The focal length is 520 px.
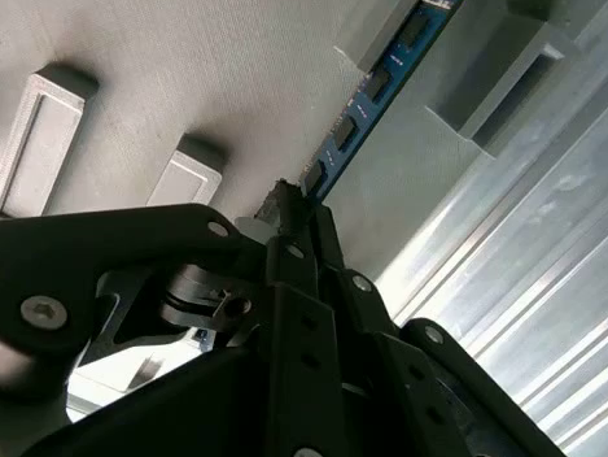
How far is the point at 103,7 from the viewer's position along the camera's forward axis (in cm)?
15.0

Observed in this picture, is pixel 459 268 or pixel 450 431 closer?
pixel 450 431

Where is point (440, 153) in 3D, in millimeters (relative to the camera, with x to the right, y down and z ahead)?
(46, -25, 181)

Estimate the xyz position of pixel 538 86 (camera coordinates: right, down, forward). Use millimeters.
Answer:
(64, -39, 148)

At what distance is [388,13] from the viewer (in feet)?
0.459

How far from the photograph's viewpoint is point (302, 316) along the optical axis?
0.096m

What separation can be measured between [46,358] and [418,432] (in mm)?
56

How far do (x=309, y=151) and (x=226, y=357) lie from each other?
0.103m

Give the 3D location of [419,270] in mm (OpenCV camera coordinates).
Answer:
(45, 17, 208)

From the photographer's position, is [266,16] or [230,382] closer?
[230,382]

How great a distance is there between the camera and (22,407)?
0.068m

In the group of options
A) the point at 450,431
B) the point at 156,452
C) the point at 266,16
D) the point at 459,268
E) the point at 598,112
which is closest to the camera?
the point at 156,452

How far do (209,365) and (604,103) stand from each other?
165 millimetres

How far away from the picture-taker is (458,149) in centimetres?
18.1

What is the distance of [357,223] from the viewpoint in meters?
0.191

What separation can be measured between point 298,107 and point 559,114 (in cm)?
8.9

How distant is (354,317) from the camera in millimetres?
112

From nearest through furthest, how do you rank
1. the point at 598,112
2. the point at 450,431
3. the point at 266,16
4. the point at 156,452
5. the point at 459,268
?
the point at 156,452, the point at 450,431, the point at 266,16, the point at 598,112, the point at 459,268

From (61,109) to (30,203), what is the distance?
3.7 cm

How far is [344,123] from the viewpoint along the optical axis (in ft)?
0.505

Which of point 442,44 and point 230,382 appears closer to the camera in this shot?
point 230,382

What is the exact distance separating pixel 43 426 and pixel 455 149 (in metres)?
0.153

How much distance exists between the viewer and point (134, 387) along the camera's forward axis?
23.3 cm
